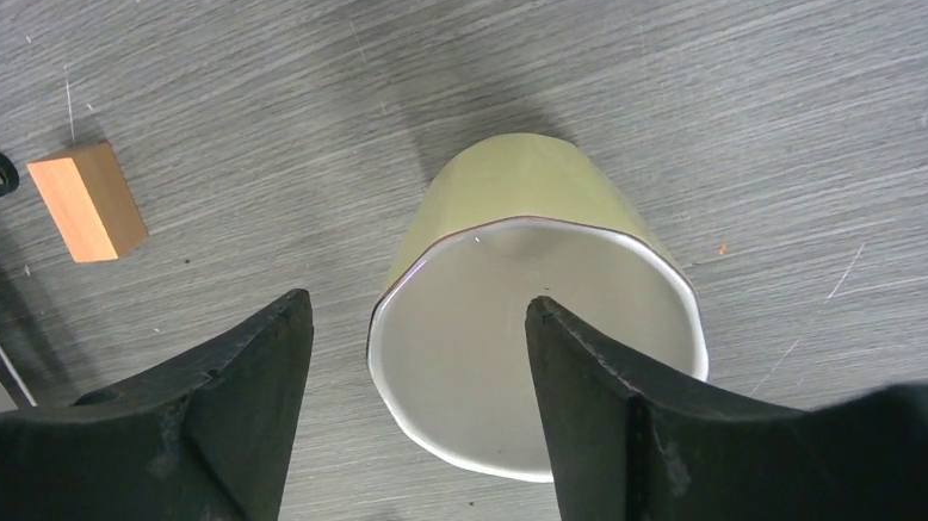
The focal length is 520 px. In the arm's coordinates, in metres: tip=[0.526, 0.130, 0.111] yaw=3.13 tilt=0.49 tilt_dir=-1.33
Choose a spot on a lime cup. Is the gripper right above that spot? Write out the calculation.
Lime cup: pixel (525, 180)
Going straight down, the gripper lands at: (417, 303)
Error right in the picture ≈ 0.029 m
Error up in the picture ≈ 0.035 m
Picture right, in the arm's axes = (cos(yaw), sin(yaw)) = (cos(3.13), sin(3.13)) = (-1.000, 0.012)
Picture up, in the arm's axes = (-sin(yaw), cos(yaw)) = (-0.012, -1.000)
Move = error right · picture right + error up · picture up = 0.029 · (-1.000, 0.012) + 0.035 · (-0.012, -1.000) = (-0.029, -0.035) m
Target = tip + move = (0.526, 0.130) + (-0.029, -0.035) = (0.497, 0.095) m
Length of the move = √((-0.029)² + (-0.035)²) = 0.045 m
Lined up (within 0.02 m)? 0.045 ≥ 0.02, so no
